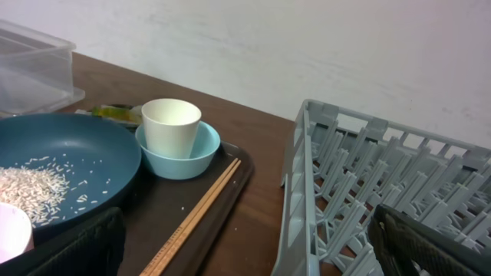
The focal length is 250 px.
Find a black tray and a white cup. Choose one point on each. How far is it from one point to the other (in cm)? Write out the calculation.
Black tray: at (156, 200), depth ≈ 30.8 cm
White cup: at (171, 115), depth ≈ 34.9 cm
Difference in the image plane ≈ 10.9 cm
Depth difference = 34.9 - 30.8 = 4.1 cm
Straight-line distance = sqrt(difference in the image plane^2 + depth difference^2) = sqrt(10.9^2 + 4.1^2) = 11.6 cm
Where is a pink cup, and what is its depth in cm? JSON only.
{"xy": [16, 228], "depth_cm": 15.8}
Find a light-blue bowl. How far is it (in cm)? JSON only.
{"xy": [169, 168], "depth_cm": 32.9}
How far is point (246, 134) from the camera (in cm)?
51.0
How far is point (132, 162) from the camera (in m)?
0.317
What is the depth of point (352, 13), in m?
0.496
